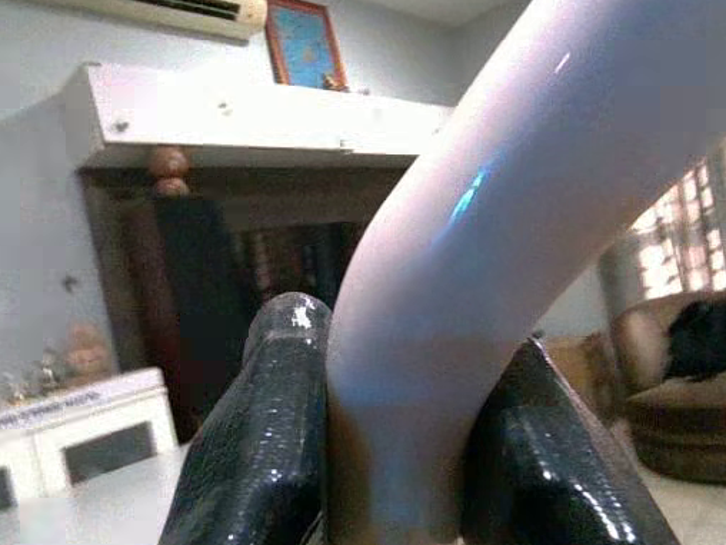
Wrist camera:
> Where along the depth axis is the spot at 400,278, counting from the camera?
The spot at 400,278 sits about 6.2cm away.
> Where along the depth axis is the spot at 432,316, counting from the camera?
The spot at 432,316 sits about 6.2cm away.
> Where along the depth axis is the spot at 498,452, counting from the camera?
The spot at 498,452 sits about 6.5cm away.
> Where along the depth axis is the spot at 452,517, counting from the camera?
The spot at 452,517 sits about 7.5cm away.
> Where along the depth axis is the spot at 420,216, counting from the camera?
The spot at 420,216 sits about 6.2cm away.
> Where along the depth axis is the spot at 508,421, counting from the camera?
The spot at 508,421 sits about 6.6cm away.
